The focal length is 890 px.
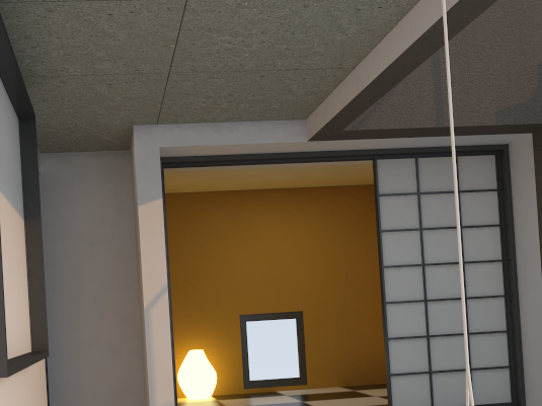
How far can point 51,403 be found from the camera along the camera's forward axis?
629cm

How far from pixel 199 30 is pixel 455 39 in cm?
244

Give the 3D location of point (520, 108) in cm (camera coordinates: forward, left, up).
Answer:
(601, -160, 60)

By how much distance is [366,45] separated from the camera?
14.8ft

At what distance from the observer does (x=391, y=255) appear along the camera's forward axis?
21.4 feet

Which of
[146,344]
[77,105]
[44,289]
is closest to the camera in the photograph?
[44,289]

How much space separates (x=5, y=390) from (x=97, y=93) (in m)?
2.04

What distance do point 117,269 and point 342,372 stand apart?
342cm

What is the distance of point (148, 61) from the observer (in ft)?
14.7

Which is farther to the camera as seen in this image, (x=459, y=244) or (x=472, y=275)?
(x=472, y=275)

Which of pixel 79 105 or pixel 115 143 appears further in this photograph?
pixel 115 143

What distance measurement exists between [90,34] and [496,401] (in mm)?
4138

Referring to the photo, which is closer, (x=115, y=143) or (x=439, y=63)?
(x=439, y=63)

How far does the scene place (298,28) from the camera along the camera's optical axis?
13.7ft

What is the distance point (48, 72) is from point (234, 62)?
3.08ft

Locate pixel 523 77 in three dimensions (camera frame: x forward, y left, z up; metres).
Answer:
(6.04, -1.63, 0.80)

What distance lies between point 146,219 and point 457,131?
2126 millimetres

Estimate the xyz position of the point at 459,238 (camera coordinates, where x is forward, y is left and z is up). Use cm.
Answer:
(217, -45, -9)

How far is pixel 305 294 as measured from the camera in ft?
29.9

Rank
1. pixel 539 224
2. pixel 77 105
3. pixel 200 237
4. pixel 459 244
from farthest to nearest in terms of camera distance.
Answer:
pixel 200 237, pixel 539 224, pixel 77 105, pixel 459 244

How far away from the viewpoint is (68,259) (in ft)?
21.2

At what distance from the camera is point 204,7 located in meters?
3.80

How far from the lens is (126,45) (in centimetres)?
420
